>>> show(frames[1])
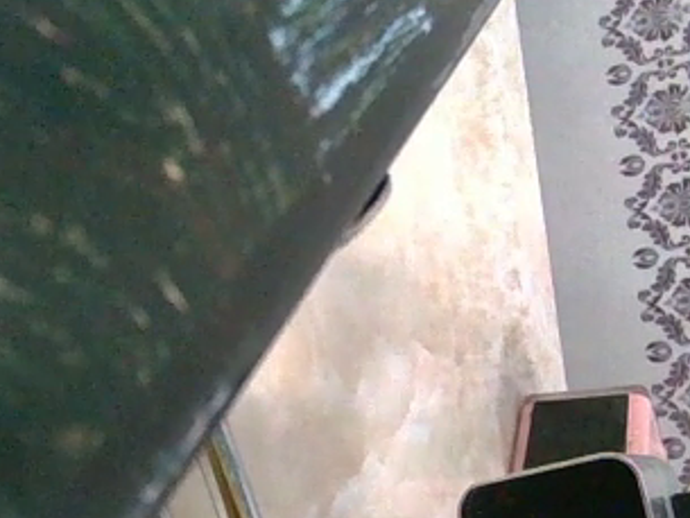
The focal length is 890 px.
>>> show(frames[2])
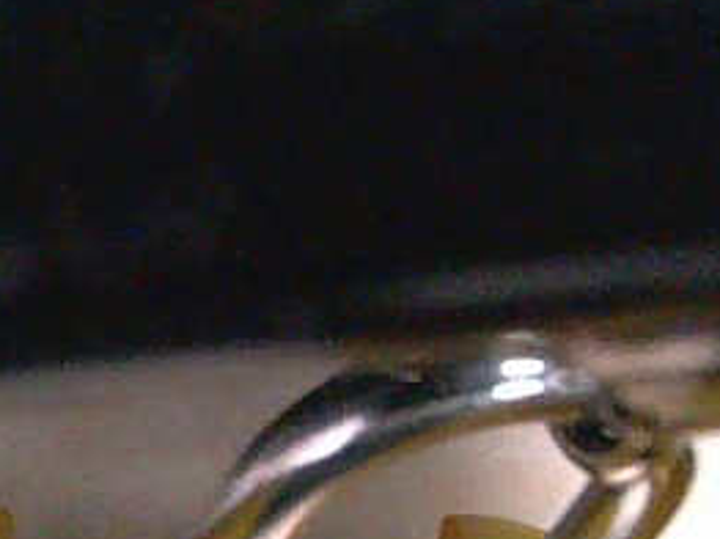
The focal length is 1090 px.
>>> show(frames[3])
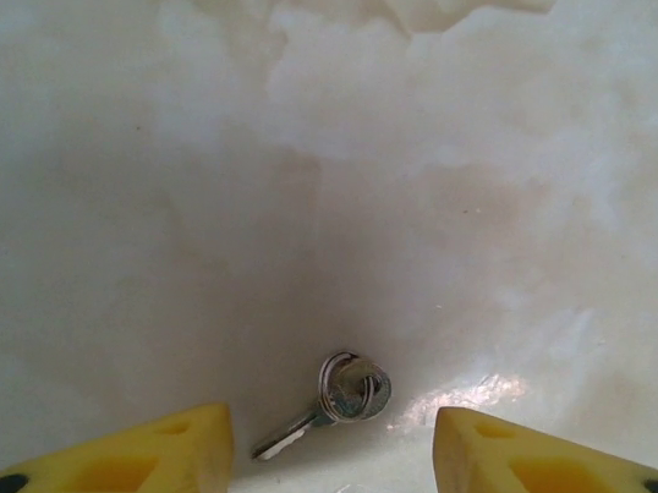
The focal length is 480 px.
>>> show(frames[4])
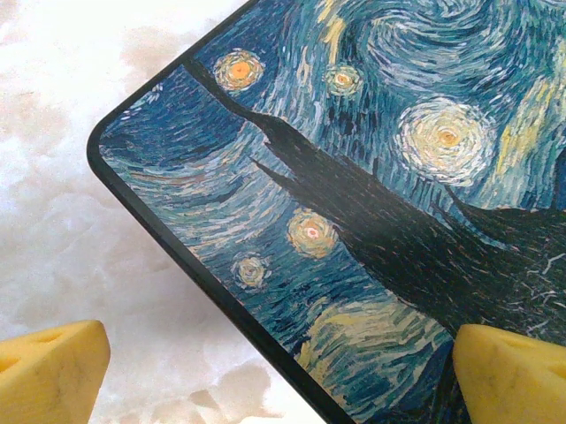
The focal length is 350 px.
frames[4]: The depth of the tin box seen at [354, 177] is 11.4 cm.
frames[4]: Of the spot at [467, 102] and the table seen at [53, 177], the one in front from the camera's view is the spot at [467, 102].
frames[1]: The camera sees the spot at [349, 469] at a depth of 24.2 cm.
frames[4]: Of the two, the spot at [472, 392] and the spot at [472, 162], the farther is the spot at [472, 162].
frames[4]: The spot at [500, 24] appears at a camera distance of 12.9 cm.
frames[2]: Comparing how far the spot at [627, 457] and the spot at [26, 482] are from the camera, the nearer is the spot at [627, 457].
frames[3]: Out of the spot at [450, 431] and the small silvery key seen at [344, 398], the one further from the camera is the small silvery key seen at [344, 398].
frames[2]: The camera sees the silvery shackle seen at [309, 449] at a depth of 5.5 cm.
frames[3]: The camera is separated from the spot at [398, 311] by 10.9 cm.
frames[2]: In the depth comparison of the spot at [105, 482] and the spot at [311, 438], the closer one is the spot at [311, 438].
